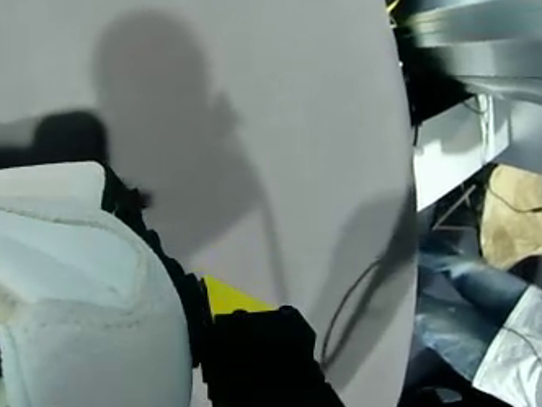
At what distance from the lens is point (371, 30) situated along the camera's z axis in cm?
37.3

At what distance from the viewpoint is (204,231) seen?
14.26 inches

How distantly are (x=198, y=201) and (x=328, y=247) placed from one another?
0.18m

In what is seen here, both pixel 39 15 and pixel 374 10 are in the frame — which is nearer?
pixel 39 15

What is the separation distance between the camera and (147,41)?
0.28 meters

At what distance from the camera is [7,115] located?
0.804 feet

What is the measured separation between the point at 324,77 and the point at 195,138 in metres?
0.16

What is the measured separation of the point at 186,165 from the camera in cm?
33.3

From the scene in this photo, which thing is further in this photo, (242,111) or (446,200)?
(446,200)

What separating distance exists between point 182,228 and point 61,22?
240 millimetres

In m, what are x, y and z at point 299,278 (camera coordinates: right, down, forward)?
(0.039, 0.095, 0.433)

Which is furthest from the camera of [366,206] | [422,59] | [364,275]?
[422,59]

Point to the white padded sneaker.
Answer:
[5,301]

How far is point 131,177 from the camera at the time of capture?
314 mm

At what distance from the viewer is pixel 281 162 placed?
1.225ft

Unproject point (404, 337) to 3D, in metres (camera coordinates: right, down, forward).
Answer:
(0.261, 0.254, 0.587)

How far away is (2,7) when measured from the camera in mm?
209

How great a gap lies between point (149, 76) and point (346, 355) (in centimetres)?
50.7
